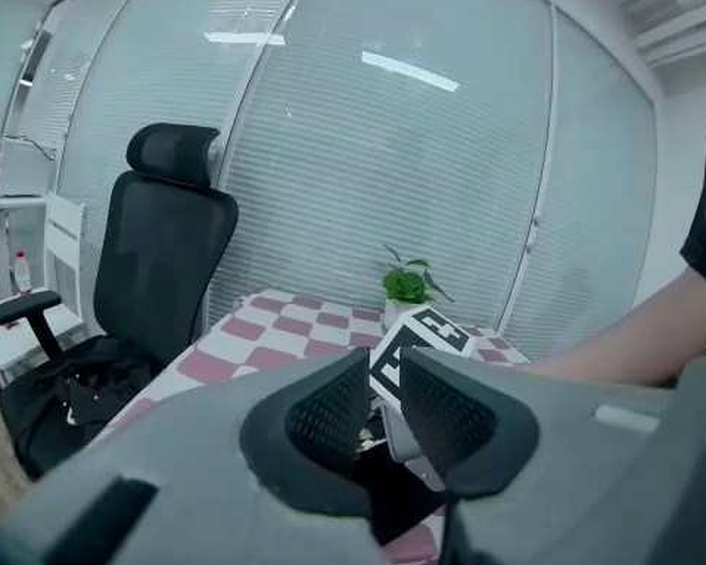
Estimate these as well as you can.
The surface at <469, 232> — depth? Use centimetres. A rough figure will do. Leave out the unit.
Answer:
67
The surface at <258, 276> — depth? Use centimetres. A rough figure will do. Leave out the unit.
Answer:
73
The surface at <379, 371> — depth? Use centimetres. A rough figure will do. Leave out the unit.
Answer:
18
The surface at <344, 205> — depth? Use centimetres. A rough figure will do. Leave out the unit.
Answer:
66
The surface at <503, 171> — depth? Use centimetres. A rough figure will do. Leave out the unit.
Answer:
60
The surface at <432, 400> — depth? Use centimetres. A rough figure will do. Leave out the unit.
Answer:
9
